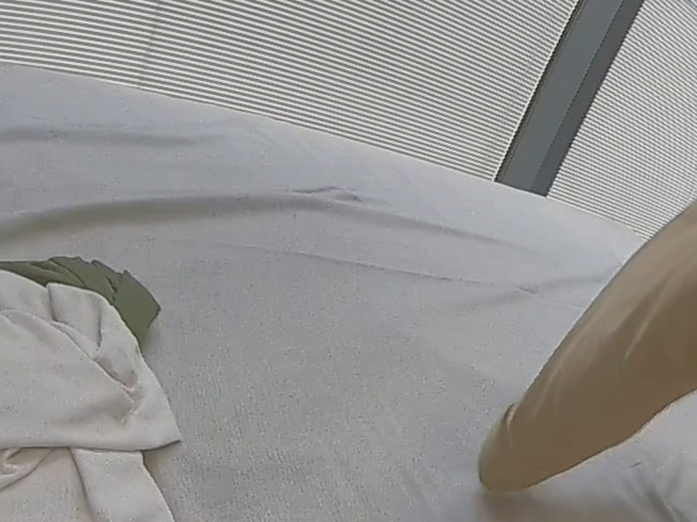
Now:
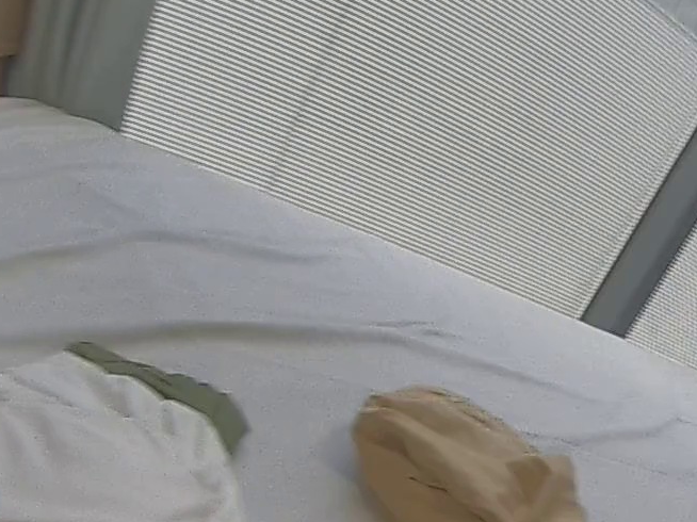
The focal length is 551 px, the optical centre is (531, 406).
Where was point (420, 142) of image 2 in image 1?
[296, 8]
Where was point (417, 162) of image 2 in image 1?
[296, 31]
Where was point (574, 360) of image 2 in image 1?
[504, 216]
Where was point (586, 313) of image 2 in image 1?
[499, 179]
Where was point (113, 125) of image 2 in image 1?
out of view
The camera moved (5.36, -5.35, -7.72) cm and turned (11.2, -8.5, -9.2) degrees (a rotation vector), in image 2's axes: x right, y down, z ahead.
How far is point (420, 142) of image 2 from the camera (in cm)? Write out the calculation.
In image 1: (296, 8)
Lens distortion: too large to triangulate
Depth by eye ≈ 122.0 cm
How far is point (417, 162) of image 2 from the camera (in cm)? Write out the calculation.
In image 1: (296, 31)
Lens distortion: too large to triangulate
Depth by eye ≈ 124.3 cm
